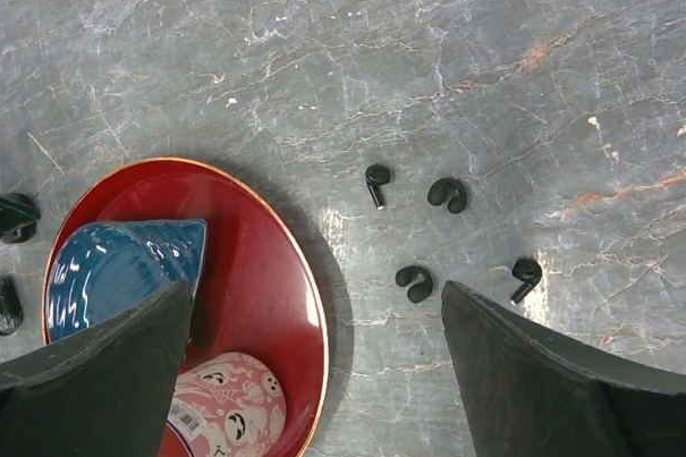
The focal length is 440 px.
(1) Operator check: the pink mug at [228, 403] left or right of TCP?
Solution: Left!
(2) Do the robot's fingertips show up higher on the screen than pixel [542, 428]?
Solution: Yes.
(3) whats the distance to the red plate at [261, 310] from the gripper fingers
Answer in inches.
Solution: Roughly 8.9 inches.
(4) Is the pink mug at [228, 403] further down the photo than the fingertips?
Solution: Yes.
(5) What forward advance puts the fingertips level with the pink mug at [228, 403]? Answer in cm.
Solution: Around 2.4 centimeters to go.
